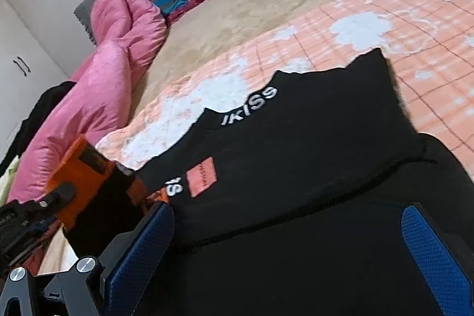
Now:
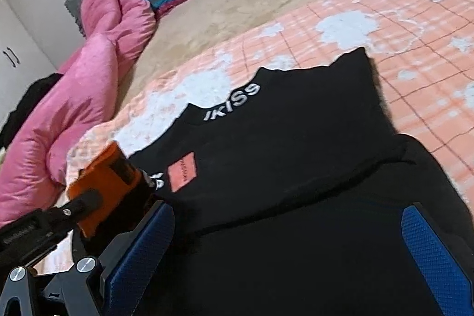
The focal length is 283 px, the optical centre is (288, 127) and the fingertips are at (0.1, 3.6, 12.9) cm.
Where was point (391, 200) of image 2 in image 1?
[404, 201]
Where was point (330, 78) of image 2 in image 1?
[346, 80]
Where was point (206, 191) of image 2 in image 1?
[225, 196]
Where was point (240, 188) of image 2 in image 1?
[260, 191]
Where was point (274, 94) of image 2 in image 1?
[291, 97]
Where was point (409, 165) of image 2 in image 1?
[430, 164]
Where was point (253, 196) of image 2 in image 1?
[274, 199]
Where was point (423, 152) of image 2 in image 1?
[443, 150]
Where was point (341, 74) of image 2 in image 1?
[358, 75]
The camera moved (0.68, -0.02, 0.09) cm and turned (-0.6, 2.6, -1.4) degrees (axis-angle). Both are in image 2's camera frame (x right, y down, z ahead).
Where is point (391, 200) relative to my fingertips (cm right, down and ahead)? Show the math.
Match in image 1: (404, 201)
Lens distortion: too large to triangulate
Depth ≈ 19.7 cm
Right of the camera ≈ 7.7 cm
Down from the camera ≈ 5.5 cm
From the fingertips = (right, down, depth) − fingertips = (7.7, 5.5, 19.7) − (0.1, 3.6, 12.9) = (7.6, 1.9, 6.8) cm
If I closed now, would that point be between the fingertips? no
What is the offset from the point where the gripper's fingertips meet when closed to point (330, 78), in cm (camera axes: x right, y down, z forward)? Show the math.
Match in image 1: (346, 80)
Lens distortion: small
Without the rotation = (346, 80) rotated by (0.6, -2.6, 1.4) degrees = (334, 79)
Parallax in x = 334 − 330 = 4 px, too small to triangulate
Depth ≈ 32.6 cm
Right of the camera = (x − centre x) × depth ÷ focal length = (330 − 288) × 32.6 ÷ 283 = 4.8 cm
Down from the camera = (y − centre y) × depth ÷ focal length = (78 − 127) × 32.6 ÷ 283 = -5.6 cm
From the fingertips = (right, down, depth) − fingertips = (4.8, -5.6, 32.6) − (0.1, 3.6, 12.9) = (4.7, -9.2, 19.7) cm
If I closed now, would that point be between the fingertips? no
